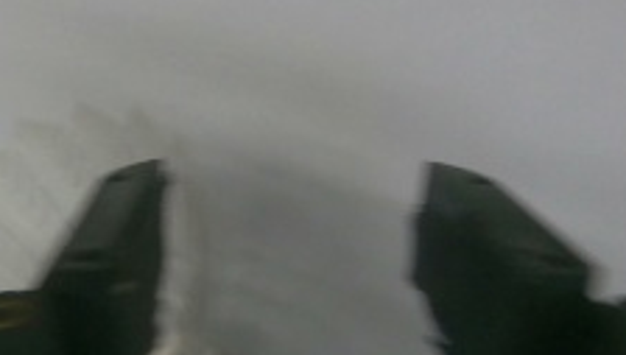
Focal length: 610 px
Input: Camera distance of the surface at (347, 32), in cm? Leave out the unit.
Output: 19.8
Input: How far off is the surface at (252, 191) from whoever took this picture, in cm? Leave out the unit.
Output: 17.6
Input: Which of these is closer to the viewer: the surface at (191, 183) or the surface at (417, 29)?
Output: surface at (191, 183)
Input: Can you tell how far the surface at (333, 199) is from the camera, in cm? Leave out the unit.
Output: 17.9
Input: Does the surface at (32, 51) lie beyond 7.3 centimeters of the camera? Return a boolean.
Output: true
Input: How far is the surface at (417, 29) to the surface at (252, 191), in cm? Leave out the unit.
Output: 7.7
